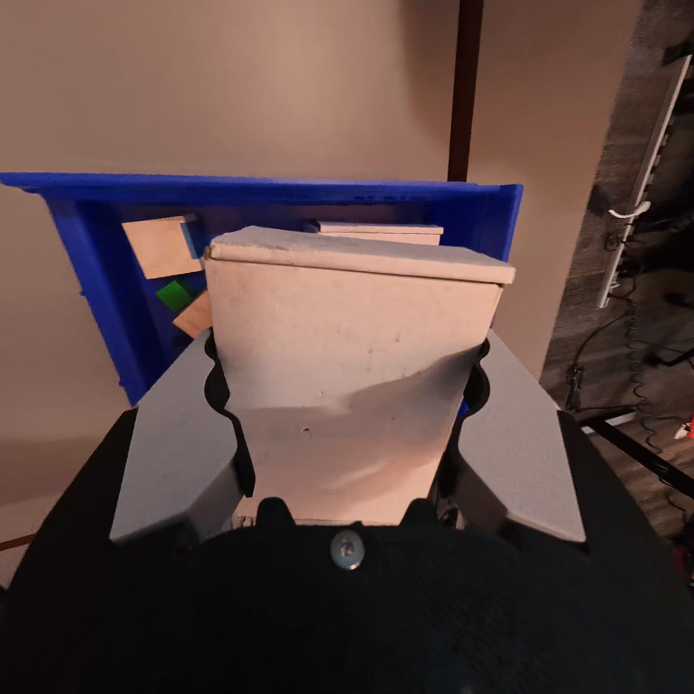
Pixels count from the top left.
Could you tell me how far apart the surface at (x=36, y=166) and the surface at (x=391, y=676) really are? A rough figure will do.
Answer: roughly 32 centimeters
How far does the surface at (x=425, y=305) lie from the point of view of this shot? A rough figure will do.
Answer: roughly 11 centimeters
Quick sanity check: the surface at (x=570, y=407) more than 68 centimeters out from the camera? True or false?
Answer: true
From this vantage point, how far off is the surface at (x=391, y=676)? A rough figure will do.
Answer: roughly 4 centimeters
